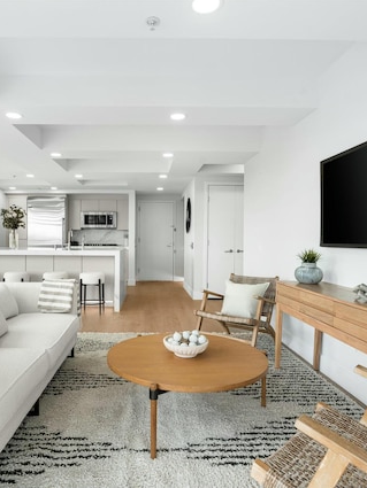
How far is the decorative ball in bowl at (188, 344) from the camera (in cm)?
216.6
